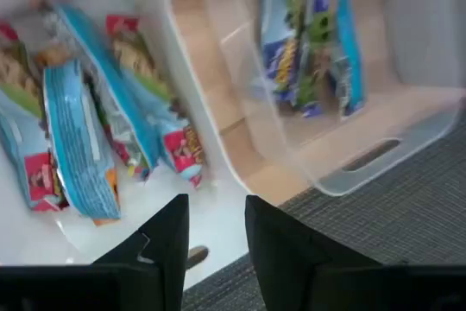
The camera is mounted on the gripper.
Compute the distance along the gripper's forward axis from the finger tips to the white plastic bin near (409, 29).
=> About 18.7 cm.
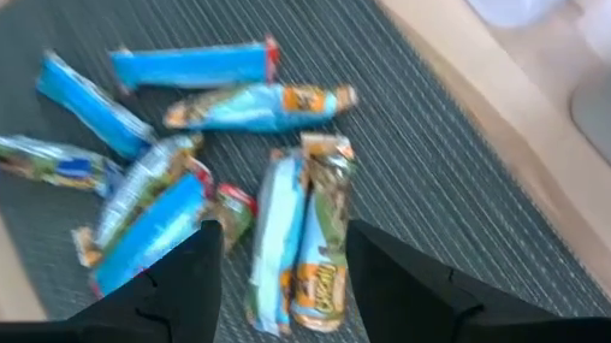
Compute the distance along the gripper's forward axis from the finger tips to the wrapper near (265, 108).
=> About 18.4 cm.
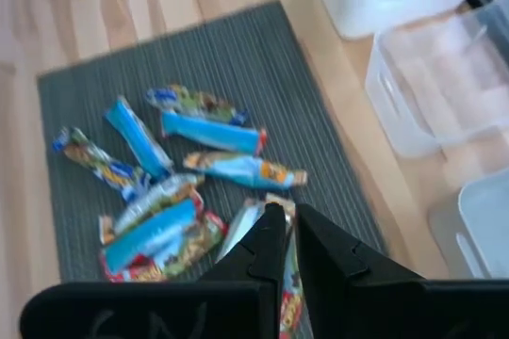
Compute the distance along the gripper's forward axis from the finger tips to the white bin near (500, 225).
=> About 18.7 cm.
